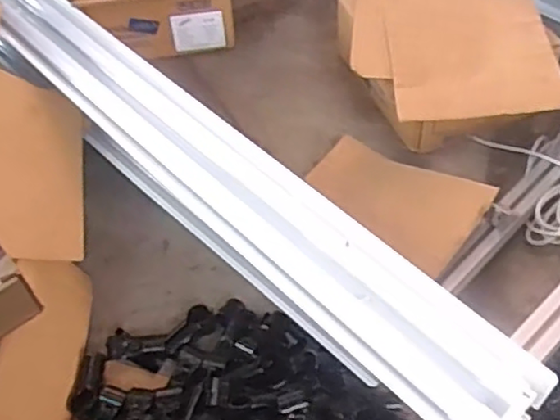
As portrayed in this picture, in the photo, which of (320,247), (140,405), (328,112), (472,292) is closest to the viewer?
(320,247)

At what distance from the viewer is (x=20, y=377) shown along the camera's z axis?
0.76m

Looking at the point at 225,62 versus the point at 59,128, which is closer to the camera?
the point at 59,128

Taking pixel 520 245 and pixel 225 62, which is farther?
pixel 225 62

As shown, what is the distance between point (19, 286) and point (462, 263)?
1.877 ft

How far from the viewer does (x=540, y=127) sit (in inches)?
45.20

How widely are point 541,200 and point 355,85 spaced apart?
44.1 centimetres

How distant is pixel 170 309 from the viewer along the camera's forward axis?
37.10 inches

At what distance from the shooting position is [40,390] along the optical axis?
0.79 m

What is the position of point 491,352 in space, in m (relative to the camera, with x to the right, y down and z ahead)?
(0.212, 0.143, 0.651)

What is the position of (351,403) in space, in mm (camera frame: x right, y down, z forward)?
(88, 238, 804)

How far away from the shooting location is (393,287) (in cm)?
71.1

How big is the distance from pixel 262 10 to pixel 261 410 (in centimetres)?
95.5

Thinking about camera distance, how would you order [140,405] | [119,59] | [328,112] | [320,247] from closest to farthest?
[320,247] → [140,405] → [119,59] → [328,112]

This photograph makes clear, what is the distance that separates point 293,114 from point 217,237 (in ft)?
1.49

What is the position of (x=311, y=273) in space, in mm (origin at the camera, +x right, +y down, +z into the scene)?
(36, 71, 736)

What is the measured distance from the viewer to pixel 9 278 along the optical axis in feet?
2.41

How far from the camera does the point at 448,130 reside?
1066mm

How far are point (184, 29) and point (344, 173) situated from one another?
0.47 metres

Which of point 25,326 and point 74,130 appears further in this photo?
point 74,130

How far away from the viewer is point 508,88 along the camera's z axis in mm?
1019

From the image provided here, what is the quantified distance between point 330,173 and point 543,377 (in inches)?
20.70

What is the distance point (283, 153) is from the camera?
1.12m
